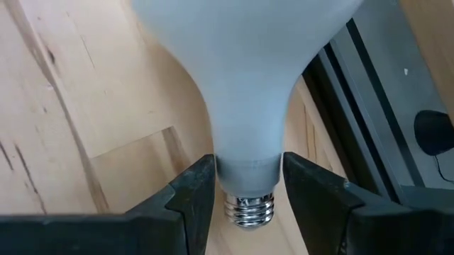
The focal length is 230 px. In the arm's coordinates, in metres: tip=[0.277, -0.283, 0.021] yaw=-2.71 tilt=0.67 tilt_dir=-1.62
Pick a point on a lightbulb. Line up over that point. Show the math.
Lightbulb: pixel (245, 43)
Spot straight below the gripper: (248, 167)
Offset right in the image ~ -0.020 m
Offset up in the image ~ 0.037 m
Image right, in the arm's axes = (cos(yaw), sin(yaw)) = (cos(-2.71), sin(-2.71)) = (-0.908, -0.418)
Image up, in the arm's axes = (-sin(yaw), cos(yaw)) = (0.418, -0.908)
Move = offset right * image right + offset up * image up = -0.020 * (-0.908, -0.418) + 0.037 * (0.418, -0.908) = (0.034, -0.025) m
New position = tip + move = (0.277, -0.283) + (0.034, -0.025) = (0.311, -0.308) m
Distance to move = sqrt(0.034**2 + (-0.025)**2) = 0.042 m
Lined up before moving (within 0.02 m)? 0.042 >= 0.02, so no
